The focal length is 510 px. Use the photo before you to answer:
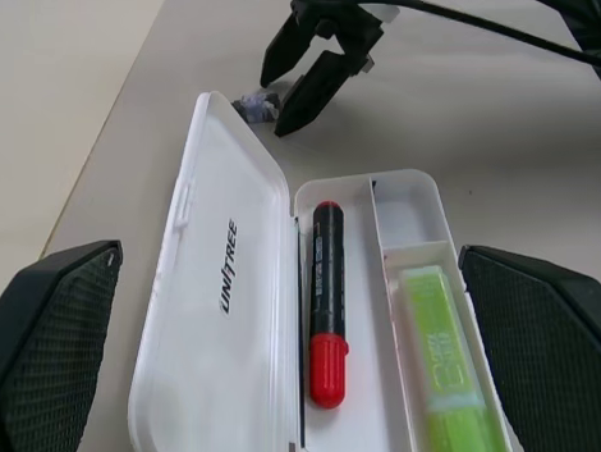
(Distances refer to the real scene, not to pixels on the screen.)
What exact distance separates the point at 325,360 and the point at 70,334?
17.2 centimetres

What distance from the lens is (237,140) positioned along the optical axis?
277 millimetres

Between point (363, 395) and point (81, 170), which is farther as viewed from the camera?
point (81, 170)

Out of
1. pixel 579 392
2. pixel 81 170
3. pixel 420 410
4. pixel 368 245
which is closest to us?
pixel 579 392

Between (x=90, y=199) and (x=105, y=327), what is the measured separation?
287 mm

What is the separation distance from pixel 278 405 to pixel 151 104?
294 millimetres

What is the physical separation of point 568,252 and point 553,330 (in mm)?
223

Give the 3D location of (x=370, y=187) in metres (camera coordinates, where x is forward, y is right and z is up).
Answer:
(0.309, 0.041, 0.023)

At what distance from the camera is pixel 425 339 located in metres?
0.244

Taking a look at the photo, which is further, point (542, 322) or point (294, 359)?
point (294, 359)

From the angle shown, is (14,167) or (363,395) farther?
(14,167)

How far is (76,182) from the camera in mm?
366

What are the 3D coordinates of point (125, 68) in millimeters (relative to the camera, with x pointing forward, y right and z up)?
(467, -166, 150)

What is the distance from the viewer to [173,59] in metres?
0.465

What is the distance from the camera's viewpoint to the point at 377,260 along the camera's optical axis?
0.914 feet

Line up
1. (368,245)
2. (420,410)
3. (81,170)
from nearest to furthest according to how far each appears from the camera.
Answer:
(420,410) → (368,245) → (81,170)

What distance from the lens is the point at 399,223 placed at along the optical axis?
0.293 metres

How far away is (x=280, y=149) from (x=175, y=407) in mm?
230

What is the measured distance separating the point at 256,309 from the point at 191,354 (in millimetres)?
63

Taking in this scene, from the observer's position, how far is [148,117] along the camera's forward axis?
0.408 meters

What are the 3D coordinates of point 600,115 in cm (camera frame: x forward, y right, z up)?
(34.2, 19.3, 7.1)

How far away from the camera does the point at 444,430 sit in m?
0.215

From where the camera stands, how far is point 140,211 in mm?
336
